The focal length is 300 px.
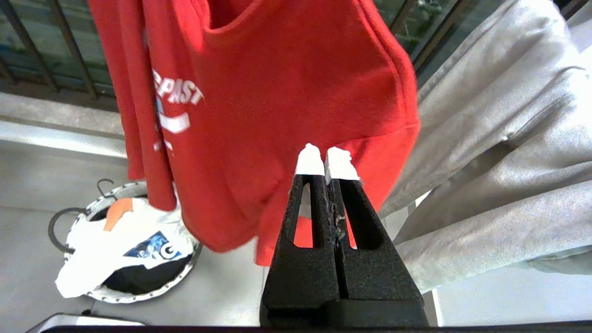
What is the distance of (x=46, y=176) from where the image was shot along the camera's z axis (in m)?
1.141

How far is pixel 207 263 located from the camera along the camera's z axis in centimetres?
104.2

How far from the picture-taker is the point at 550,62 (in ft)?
1.137

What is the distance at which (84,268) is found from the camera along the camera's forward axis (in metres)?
0.782

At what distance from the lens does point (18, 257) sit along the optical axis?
101.8 cm

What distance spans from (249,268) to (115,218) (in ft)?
1.502

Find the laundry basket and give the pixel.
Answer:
(183,271)

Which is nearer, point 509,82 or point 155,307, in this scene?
point 509,82

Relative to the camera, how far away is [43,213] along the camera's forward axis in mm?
1092

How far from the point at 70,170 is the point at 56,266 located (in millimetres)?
368

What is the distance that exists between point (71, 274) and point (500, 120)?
1.003 meters

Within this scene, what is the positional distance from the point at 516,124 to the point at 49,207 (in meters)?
1.426

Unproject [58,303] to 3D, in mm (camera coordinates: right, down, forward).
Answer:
(-800, 458, 986)

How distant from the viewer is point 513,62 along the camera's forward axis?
392mm

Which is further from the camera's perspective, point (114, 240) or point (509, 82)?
point (114, 240)

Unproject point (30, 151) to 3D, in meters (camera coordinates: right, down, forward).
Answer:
(-1.050, -0.056, 1.161)

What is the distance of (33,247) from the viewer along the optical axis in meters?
1.041
